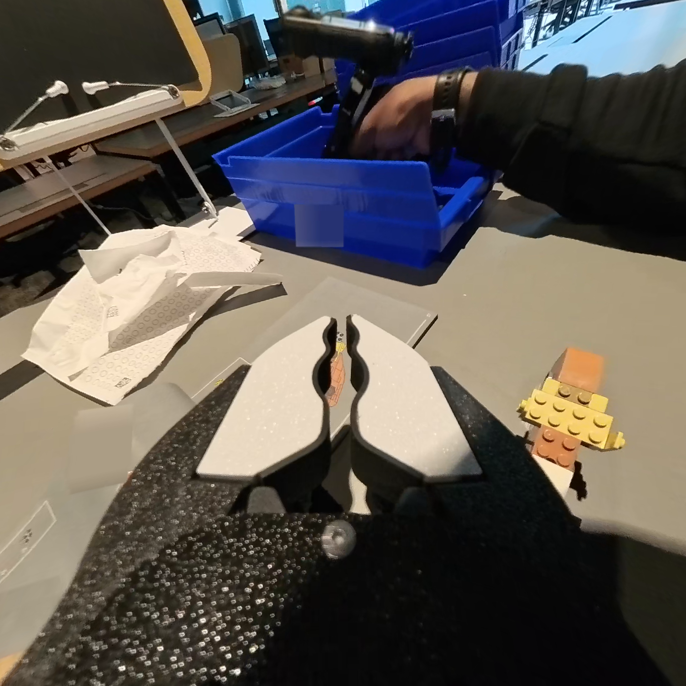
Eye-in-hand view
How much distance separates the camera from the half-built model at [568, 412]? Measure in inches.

approx. 5.5 in

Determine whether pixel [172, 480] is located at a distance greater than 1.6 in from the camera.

yes

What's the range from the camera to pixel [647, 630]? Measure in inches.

approx. 4.6 in

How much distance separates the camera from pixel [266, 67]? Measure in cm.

approx. 225.7 cm

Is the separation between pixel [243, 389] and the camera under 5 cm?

no

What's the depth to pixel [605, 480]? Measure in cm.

approx. 15.2 cm

